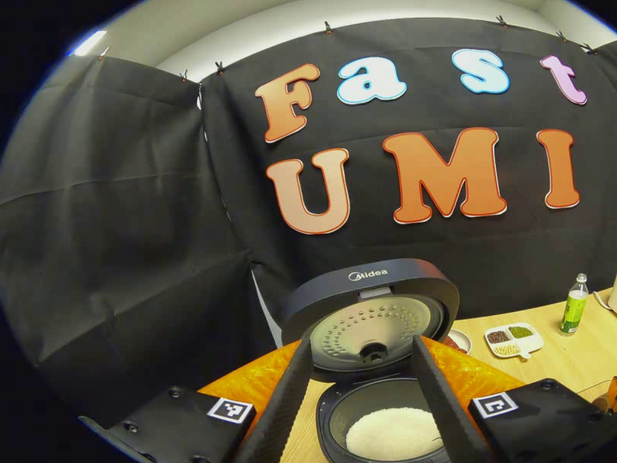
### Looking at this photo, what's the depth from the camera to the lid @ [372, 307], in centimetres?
approximately 26.5 cm

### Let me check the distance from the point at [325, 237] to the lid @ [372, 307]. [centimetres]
approximately 60.5 cm

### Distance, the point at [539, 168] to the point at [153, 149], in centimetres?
approximately 127.5 cm

